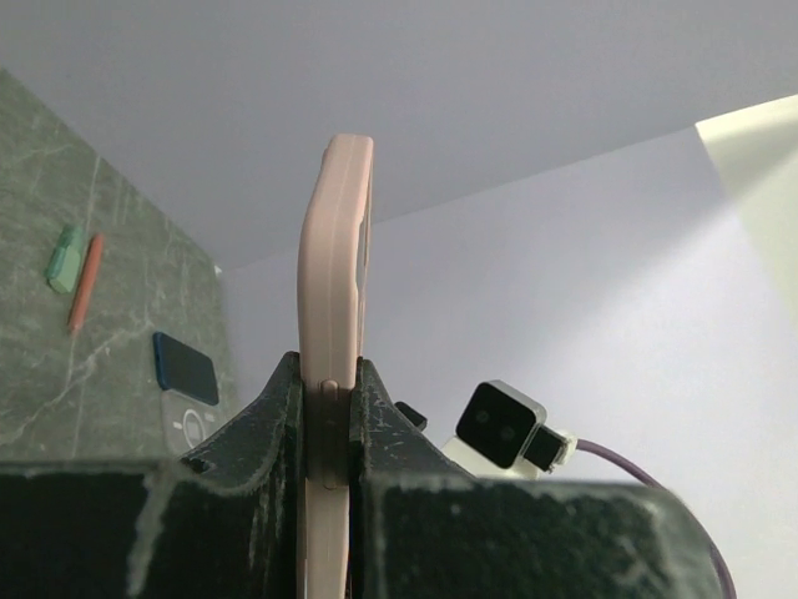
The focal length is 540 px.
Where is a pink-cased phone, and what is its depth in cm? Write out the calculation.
Pixel: (336, 230)
Edge pixels: (301, 364), (356, 368)
Size in pixels = √((356 − 301)² + (368 − 364)²) = 55 px
Real size ≈ 1.1 cm
Distance from the camera = focal length × real size / size in pixels = 540 × 1.1 / 55 = 10.8 cm
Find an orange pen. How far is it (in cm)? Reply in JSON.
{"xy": [90, 268], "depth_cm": 53.5}
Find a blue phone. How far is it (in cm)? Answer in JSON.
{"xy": [186, 374], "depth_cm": 68.3}
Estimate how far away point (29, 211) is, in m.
0.482
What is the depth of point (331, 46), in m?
0.589
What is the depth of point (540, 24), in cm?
63.1
